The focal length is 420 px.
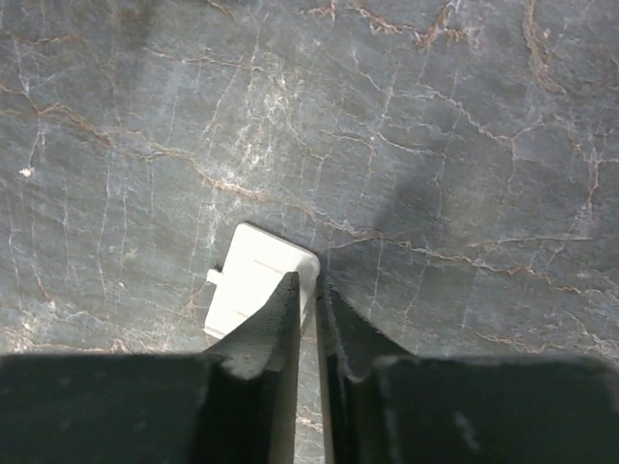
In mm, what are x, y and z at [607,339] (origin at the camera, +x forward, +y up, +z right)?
(138, -36, 100)

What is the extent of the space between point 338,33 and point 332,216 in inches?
2.29

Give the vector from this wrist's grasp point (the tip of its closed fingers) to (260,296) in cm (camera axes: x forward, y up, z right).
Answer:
(0.9, -0.7, -1.8)

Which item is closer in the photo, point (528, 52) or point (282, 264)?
point (528, 52)

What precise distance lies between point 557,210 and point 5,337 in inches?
9.32

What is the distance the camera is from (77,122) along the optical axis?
155 mm

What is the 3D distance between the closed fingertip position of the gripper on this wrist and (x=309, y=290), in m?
0.006

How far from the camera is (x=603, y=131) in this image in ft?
0.397

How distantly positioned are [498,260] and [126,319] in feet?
0.487

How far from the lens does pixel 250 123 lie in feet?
0.466

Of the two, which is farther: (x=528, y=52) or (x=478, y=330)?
(x=478, y=330)

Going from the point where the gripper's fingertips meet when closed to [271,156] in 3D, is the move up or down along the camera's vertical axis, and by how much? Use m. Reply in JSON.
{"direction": "up", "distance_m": 0.043}

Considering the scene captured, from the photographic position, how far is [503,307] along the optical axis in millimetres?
142

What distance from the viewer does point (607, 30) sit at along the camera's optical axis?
0.114 metres

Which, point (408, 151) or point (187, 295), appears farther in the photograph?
point (187, 295)

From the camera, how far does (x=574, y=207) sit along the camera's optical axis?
128 mm

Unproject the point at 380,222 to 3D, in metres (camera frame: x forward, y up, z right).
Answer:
(0.142, 0.003, 0.024)

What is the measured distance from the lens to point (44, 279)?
0.591 ft

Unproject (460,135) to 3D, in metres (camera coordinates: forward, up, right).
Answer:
(0.129, 0.030, 0.047)

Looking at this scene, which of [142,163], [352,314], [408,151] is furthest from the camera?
[142,163]

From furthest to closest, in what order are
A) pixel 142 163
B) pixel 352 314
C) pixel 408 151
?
pixel 142 163
pixel 408 151
pixel 352 314

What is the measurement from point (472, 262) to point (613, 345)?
0.179ft

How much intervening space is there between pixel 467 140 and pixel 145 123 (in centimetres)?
11.0

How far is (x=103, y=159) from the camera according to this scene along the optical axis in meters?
0.158

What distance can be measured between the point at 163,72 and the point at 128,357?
0.430ft

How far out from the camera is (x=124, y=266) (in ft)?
0.556

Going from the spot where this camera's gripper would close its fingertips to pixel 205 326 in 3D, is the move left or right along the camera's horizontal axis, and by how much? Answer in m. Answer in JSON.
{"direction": "left", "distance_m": 0.041}
